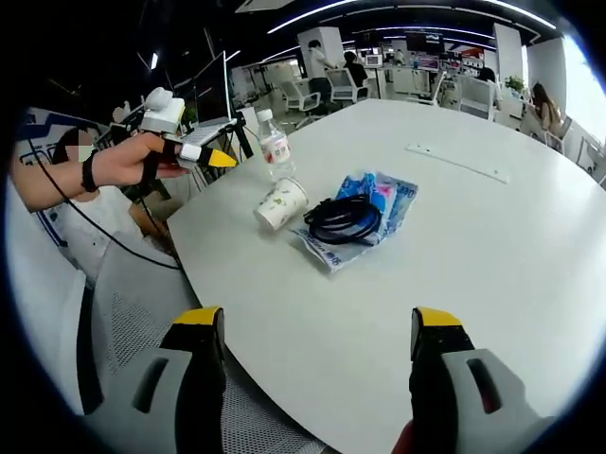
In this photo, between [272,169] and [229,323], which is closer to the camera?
[229,323]

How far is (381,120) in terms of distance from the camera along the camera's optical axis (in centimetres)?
66.5

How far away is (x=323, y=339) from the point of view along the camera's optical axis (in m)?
0.203

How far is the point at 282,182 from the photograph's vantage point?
0.345 meters

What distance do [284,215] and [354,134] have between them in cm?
42.7

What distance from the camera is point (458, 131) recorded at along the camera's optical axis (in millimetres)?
510

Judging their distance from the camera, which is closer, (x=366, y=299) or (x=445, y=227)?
(x=366, y=299)

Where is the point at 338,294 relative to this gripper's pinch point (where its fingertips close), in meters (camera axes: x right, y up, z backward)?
(0.022, -0.039, -0.114)

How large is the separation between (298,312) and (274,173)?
30.5 centimetres

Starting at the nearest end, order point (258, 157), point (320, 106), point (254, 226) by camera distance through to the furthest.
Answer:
point (254, 226)
point (258, 157)
point (320, 106)

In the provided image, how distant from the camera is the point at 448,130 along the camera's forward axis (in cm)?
52.8

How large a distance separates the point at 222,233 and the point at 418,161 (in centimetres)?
47.4

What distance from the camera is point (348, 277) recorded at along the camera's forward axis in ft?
0.841

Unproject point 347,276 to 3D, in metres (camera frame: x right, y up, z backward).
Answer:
(0.047, -0.075, -0.257)

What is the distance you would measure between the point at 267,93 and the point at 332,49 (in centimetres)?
252.4

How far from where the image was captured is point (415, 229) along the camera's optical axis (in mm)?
286

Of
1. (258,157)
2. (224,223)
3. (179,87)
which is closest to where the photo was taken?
(224,223)

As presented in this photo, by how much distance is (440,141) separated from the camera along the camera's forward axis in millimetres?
473

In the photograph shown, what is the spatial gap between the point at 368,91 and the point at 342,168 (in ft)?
9.537

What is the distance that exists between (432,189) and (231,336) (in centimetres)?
42.5

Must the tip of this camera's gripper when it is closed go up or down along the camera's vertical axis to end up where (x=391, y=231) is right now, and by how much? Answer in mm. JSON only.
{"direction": "up", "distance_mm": 40}

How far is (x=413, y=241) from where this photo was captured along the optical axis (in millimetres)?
271

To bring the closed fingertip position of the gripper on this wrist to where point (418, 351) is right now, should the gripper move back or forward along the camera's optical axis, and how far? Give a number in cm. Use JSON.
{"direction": "back", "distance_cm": 5.6}

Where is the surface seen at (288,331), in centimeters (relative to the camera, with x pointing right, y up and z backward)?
(-3.0, -13.7, -21.9)

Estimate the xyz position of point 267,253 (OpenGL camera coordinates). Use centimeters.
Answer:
(-7.4, -5.4, -31.9)

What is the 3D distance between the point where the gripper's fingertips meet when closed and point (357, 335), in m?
0.111

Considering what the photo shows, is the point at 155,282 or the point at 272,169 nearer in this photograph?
the point at 155,282
